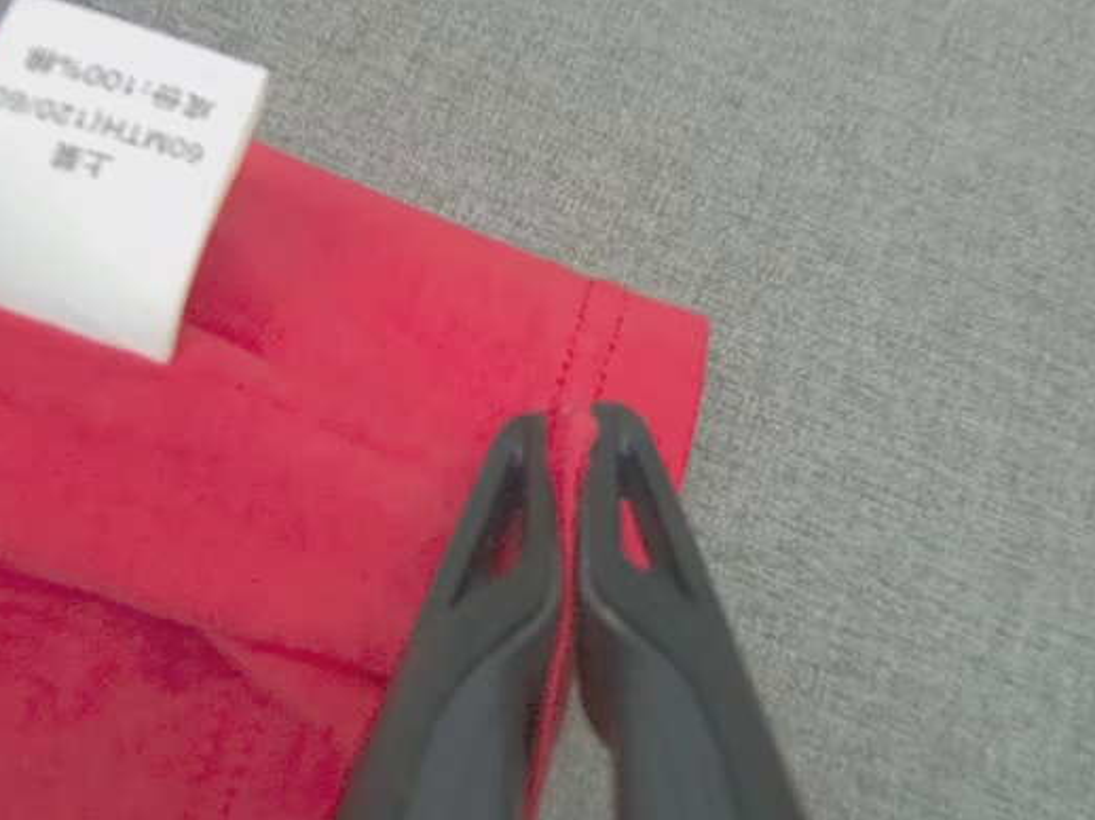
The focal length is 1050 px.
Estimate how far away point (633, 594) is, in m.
0.075
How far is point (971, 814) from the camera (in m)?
0.134
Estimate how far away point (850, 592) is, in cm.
14.2
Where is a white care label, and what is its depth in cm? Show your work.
Pixel: (100, 134)
Edges: (36, 318), (137, 26)
Size in pixels = √((137 − 36)² + (318 − 26)²) = 309 px
Real size ≈ 3.0 cm
Depth = focal length × real size ÷ size in pixels = 1050 × 3.0 ÷ 309 = 10.2 cm
